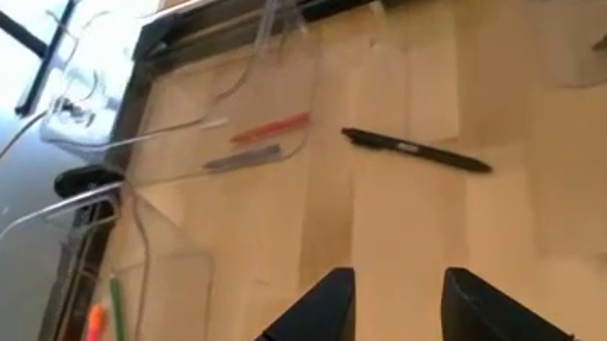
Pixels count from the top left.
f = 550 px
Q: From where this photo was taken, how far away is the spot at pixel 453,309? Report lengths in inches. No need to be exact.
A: The camera is 4 in from the spot at pixel 453,309.
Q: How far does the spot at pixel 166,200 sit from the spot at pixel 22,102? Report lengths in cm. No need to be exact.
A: About 279 cm.
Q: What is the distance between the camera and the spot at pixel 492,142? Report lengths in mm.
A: I'd say 415 mm.
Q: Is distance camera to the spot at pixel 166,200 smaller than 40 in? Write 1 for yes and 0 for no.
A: 1
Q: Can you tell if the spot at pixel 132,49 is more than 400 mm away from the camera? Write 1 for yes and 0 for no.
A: 1
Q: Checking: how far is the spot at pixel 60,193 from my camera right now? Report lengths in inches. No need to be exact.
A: Close to 25 in.
